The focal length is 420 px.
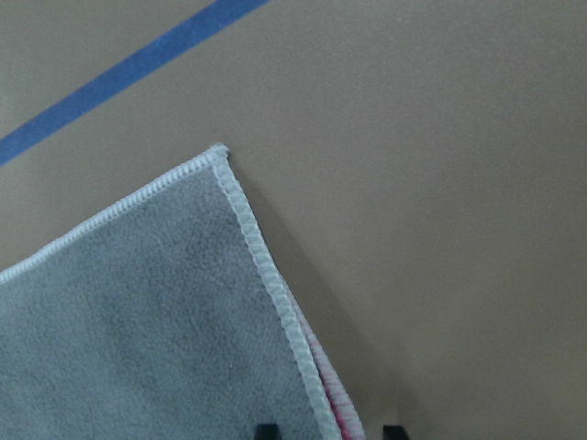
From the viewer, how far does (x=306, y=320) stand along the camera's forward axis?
16.1cm

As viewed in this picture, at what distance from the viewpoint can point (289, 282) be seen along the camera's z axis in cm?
16.1

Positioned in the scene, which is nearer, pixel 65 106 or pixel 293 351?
pixel 293 351

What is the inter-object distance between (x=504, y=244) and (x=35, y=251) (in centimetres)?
19.1

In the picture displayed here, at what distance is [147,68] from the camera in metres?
0.17

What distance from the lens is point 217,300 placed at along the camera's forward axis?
161mm

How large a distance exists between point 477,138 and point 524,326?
6.5 cm

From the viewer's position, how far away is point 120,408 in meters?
0.18

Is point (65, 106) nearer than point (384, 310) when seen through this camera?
No

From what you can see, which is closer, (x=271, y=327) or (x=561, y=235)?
(x=561, y=235)

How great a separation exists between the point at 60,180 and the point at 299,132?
0.11 meters

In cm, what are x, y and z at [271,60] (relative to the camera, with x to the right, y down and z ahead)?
(-0.8, -5.7, 15.3)

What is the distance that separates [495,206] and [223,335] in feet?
0.35

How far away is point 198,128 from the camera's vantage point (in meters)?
0.16

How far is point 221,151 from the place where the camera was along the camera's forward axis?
160mm

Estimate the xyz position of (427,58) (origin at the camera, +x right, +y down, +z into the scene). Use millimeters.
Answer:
(45, -53, 141)

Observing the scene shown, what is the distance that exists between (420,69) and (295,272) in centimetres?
8.4

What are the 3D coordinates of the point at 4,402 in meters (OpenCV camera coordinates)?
(-0.135, 0.086, 0.196)

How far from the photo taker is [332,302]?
0.517ft

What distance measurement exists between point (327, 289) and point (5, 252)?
14.8cm

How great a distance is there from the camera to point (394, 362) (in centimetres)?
15.4
